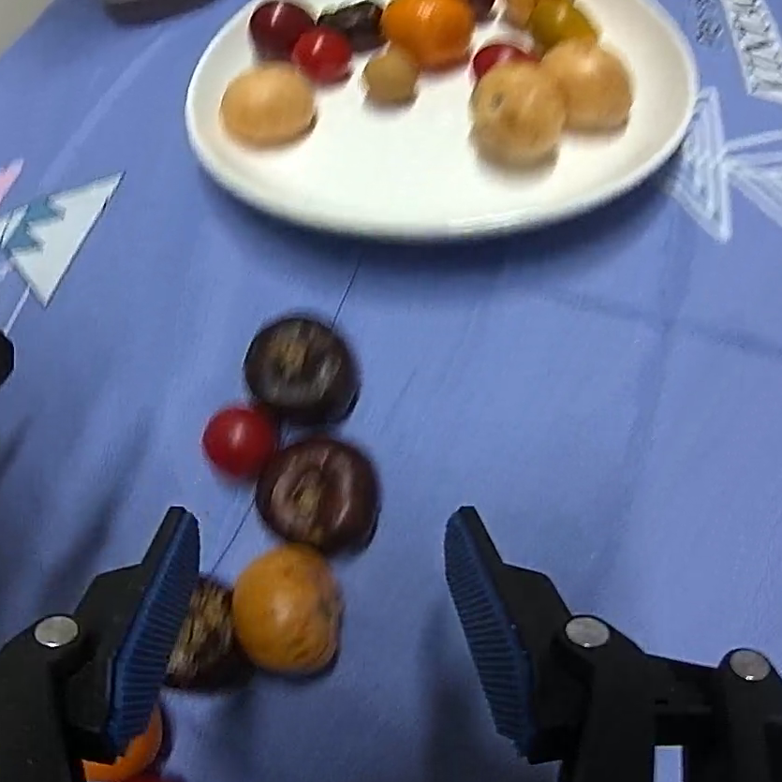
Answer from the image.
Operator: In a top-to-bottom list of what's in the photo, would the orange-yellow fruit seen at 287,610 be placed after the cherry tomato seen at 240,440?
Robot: yes
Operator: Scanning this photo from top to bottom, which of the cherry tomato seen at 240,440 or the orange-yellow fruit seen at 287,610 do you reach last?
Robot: the orange-yellow fruit
